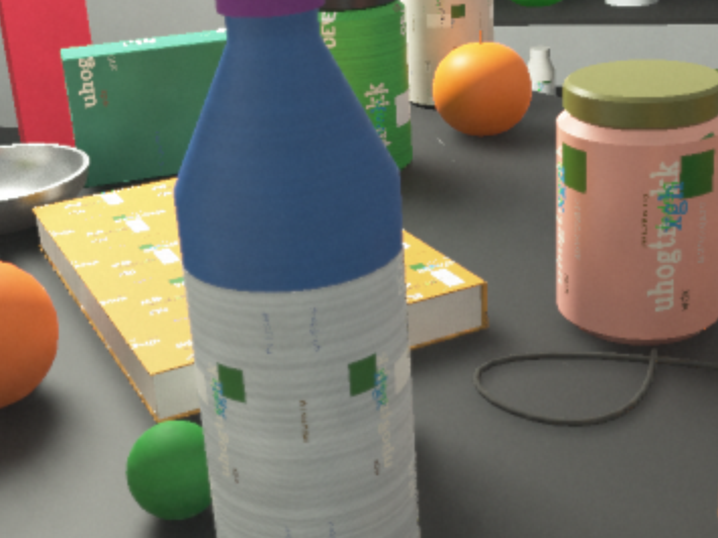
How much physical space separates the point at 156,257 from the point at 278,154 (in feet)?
1.034

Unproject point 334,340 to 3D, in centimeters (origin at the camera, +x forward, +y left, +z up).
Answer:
(32.1, 0.7, -2.0)

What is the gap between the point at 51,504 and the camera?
0.449 metres

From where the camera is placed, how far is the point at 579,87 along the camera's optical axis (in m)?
0.510

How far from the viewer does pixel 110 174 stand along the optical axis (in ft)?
2.625

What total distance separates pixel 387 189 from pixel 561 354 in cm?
23.3

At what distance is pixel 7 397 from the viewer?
50.1cm

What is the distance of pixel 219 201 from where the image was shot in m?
0.309

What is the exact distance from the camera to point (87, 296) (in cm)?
59.3

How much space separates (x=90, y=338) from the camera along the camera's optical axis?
58.0 centimetres

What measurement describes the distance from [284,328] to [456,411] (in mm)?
192

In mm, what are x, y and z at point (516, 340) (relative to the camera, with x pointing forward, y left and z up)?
(549, -75, -34)

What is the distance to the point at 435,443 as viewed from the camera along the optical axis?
0.471 metres

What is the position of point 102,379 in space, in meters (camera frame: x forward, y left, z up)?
(0.540, 0.120, -0.051)

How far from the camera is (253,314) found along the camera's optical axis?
31.7 centimetres
